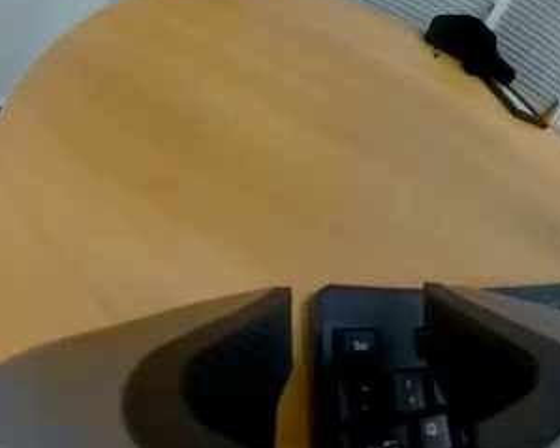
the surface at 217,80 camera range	0.224 metres
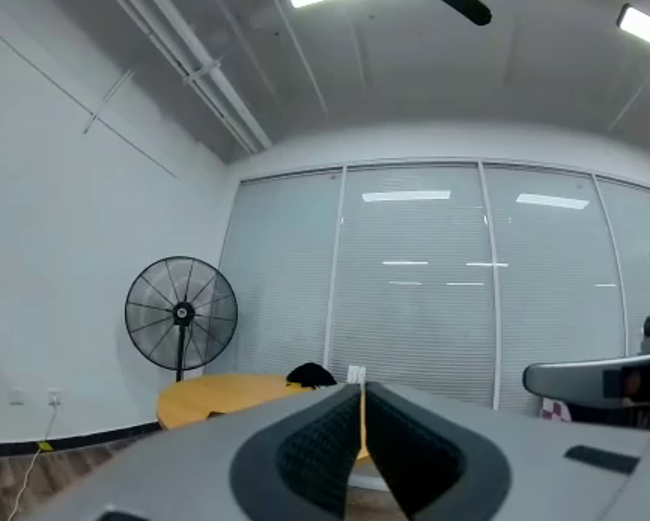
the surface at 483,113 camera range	1.551 metres
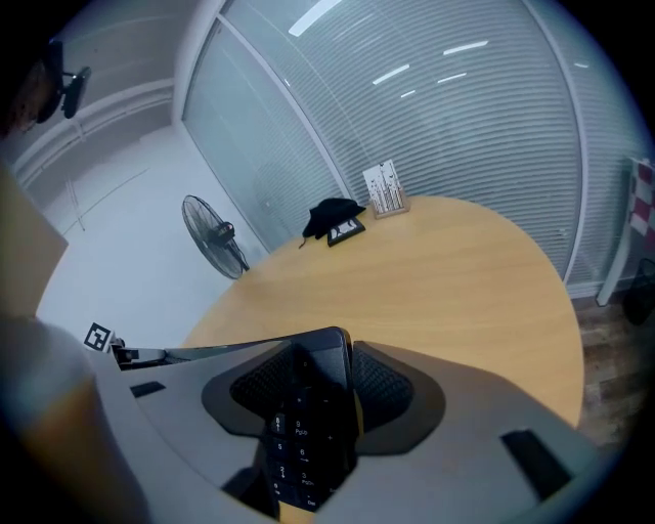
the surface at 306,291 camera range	0.312 metres
